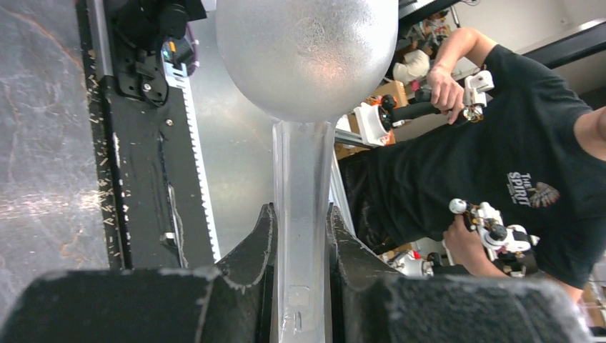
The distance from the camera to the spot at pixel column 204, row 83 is 529 mm.
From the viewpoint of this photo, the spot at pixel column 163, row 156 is 426 mm away.
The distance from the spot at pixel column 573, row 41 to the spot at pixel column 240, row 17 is 3652 mm.
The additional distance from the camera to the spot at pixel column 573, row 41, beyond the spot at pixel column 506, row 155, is 1774 mm.
